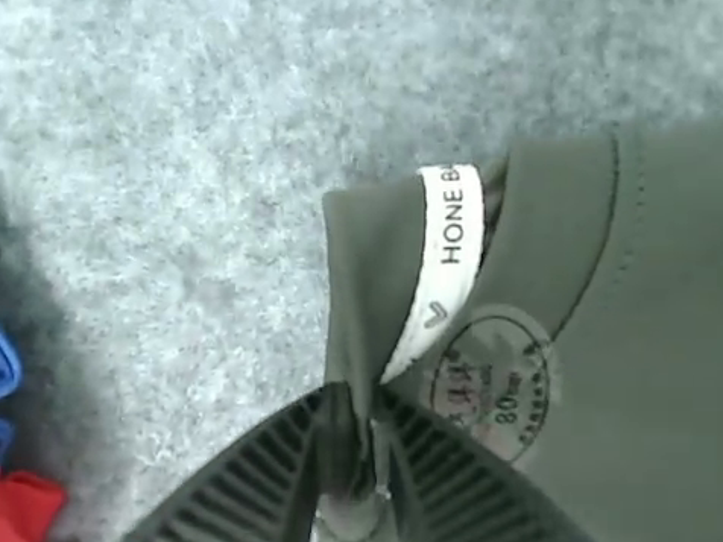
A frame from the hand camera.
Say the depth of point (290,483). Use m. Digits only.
0.101
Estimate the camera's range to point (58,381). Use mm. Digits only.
141
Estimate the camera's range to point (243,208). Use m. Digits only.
0.132
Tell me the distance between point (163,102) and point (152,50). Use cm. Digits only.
0.9
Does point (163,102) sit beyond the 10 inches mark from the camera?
No.
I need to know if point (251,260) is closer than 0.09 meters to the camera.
No.
